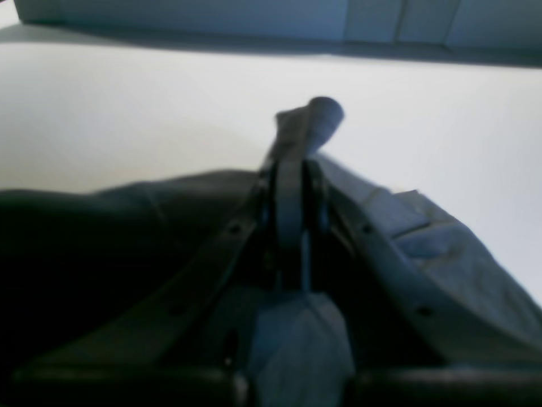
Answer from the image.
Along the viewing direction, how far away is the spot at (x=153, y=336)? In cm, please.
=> 5.5 centimeters.
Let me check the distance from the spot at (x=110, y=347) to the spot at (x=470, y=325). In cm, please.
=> 6.1 centimeters.
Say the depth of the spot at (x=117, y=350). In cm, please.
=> 5.1 centimeters.
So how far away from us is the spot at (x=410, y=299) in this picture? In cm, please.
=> 5.8 centimeters.
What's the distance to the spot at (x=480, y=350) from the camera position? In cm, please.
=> 4.7 centimeters.
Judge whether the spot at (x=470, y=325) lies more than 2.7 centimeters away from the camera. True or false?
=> True.
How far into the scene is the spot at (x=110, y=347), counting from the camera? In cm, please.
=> 5.2 centimeters.
